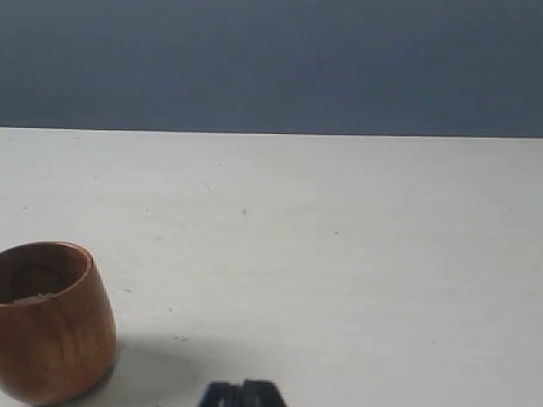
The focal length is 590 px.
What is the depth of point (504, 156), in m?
0.613
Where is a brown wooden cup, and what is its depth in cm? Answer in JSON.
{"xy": [42, 319], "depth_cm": 30.6}
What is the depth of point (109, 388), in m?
0.363
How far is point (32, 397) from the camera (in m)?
0.332
